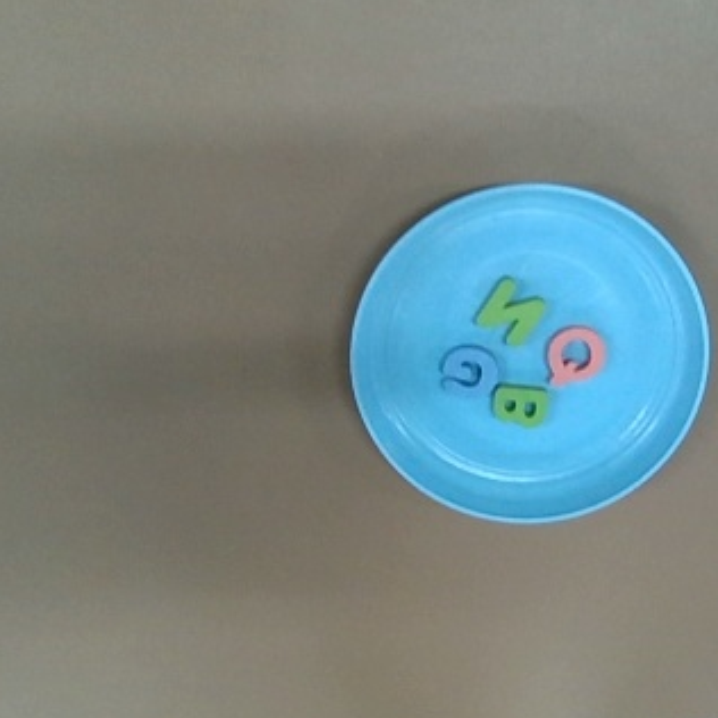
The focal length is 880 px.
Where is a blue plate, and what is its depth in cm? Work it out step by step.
Location: (532, 339)
Endpoints: (370, 432), (689, 273)
Size in the image = √((689 - 370)² + (432 - 273)²) = 356 px
Physical size ≈ 19.7 cm
Depth = focal length × physical size / size in the image = 880 × 19.7 / 356 = 48.7 cm
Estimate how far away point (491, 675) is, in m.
0.600
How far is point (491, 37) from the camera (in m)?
0.443
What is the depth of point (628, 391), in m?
0.513
